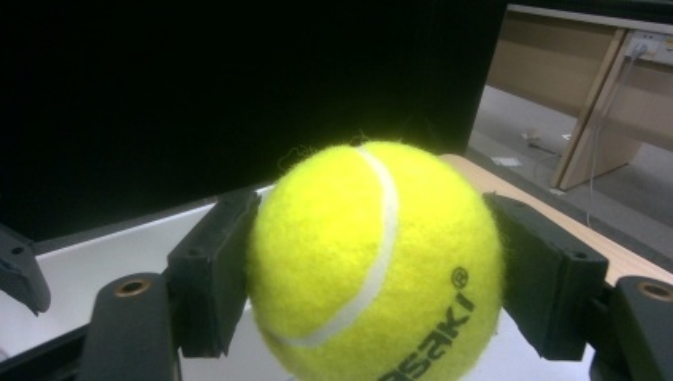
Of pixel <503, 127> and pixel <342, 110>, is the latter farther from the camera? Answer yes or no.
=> no
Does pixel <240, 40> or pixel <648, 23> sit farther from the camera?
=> pixel <648, 23>
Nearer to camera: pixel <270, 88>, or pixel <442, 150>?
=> pixel <270, 88>
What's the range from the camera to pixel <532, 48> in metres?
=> 1.52 metres
